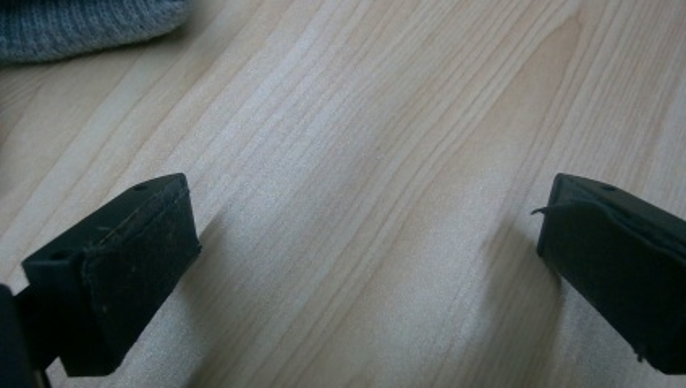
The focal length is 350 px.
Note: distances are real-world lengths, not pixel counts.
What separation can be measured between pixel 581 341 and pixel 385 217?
0.058 meters

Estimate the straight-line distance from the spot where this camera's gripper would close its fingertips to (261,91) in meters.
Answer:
0.051

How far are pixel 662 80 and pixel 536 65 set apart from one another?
0.140ft

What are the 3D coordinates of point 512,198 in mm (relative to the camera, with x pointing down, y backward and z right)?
(1, -102, 49)

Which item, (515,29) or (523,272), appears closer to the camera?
(523,272)

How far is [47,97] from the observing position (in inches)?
4.48

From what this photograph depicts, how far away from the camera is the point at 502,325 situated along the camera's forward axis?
8.9 cm

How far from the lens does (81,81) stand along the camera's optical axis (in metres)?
0.116

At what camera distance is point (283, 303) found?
9.1 cm

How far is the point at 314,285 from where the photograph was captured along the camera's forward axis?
93 mm

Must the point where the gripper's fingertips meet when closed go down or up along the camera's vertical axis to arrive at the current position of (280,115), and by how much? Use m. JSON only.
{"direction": "up", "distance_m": 0.027}

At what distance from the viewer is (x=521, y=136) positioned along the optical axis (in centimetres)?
11.0

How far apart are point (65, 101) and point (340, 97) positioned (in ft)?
0.294

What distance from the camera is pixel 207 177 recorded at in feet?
0.340

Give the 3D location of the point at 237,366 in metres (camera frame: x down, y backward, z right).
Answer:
(0.042, -0.085, -0.026)

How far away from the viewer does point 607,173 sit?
106mm

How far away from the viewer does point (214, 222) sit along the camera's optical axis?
9.9 centimetres

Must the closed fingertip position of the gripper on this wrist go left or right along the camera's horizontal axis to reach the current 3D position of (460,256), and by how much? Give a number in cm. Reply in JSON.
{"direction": "right", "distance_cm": 2.2}

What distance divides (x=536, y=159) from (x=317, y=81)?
0.073 m

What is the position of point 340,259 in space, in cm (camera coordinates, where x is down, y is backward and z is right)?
(1.8, -9.5, -0.1)

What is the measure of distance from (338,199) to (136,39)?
0.088m

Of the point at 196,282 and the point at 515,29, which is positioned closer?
the point at 196,282

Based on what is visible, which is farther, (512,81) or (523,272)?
(512,81)

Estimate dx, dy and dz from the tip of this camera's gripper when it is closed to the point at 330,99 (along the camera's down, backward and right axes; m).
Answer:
(-0.033, -0.003, -0.014)

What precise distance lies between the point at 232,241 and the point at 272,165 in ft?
0.082
